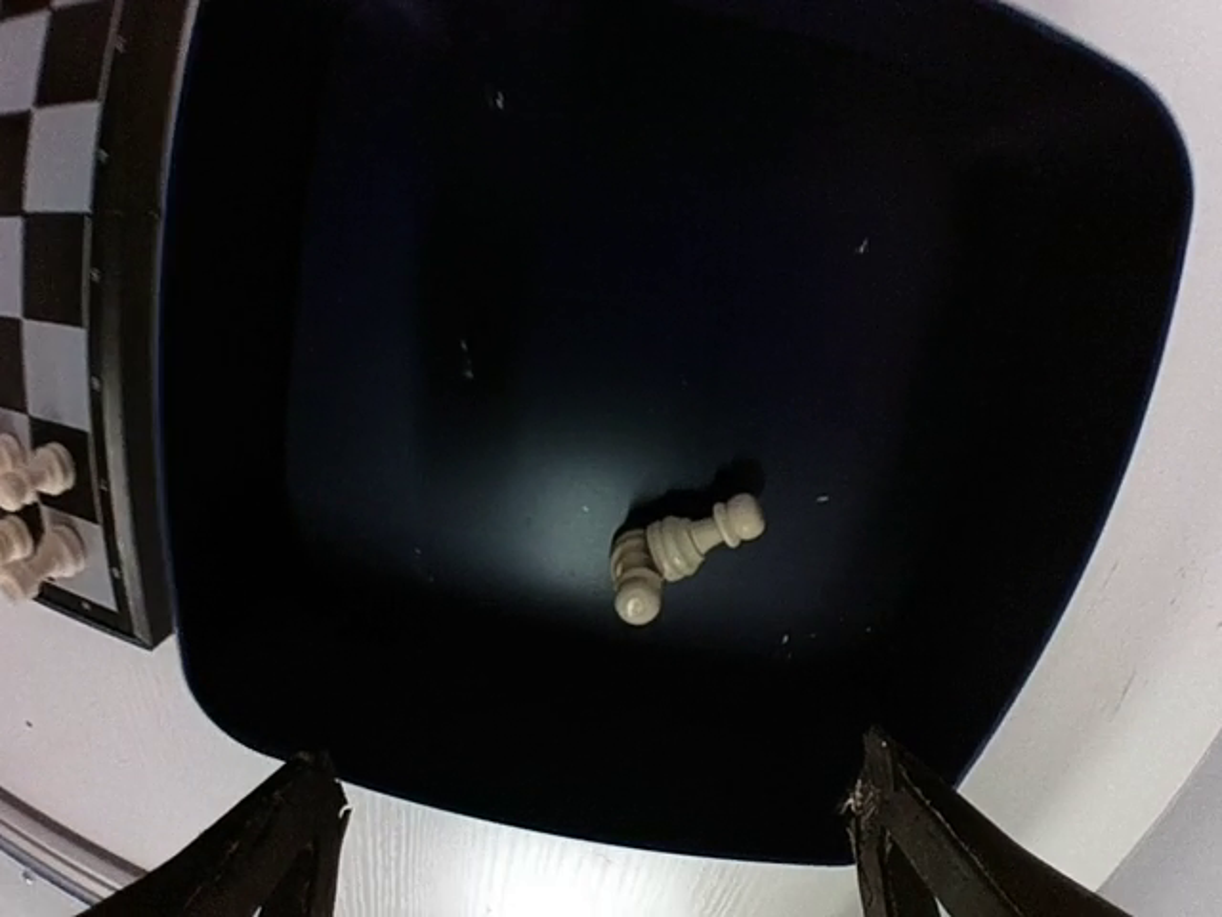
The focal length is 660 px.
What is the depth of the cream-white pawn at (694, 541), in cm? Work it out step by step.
Real size: about 2.8 cm
Edge pixels: (651, 556), (763, 518)
Size in pixels = sqrt((763 - 651)^2 + (556 - 518)^2) = 118 px
Distance from the camera = focal length * real size / size in pixels = 660 * 2.8 / 118 = 15.7 cm
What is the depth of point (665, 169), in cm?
13.8
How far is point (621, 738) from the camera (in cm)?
16.0
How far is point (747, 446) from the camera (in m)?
0.159
